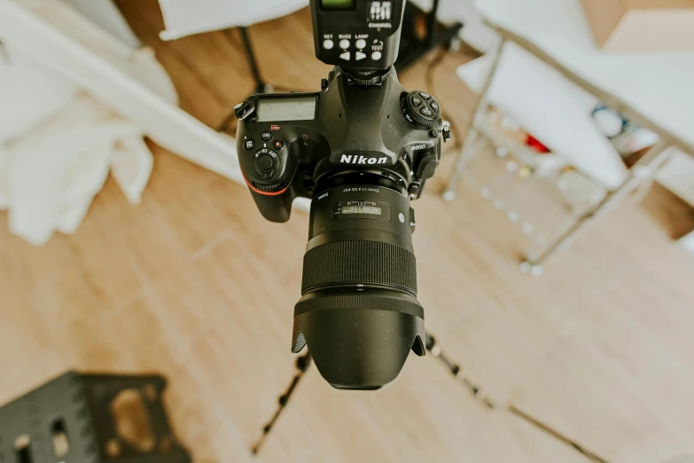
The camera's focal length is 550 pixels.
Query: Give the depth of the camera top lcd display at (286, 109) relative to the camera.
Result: 0.380 meters
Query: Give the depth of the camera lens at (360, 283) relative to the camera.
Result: 0.367 meters
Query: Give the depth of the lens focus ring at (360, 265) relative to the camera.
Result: 0.369 meters
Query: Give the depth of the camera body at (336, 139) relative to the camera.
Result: 0.369 meters
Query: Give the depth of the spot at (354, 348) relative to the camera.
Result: 0.346 meters
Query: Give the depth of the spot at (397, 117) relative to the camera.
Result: 0.371 meters
